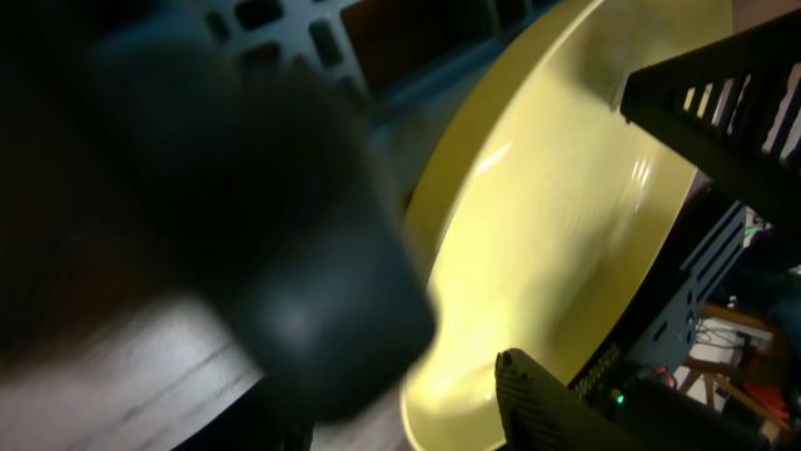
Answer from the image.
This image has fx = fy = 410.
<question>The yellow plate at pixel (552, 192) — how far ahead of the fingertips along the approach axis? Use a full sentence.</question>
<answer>The gripper's remaining advance to be level with the yellow plate at pixel (552, 192) is 7.5 centimetres.</answer>
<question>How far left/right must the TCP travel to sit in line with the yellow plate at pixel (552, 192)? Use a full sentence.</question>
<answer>Measured left/right from the fingertips, the yellow plate at pixel (552, 192) sits 5.8 centimetres to the right.</answer>
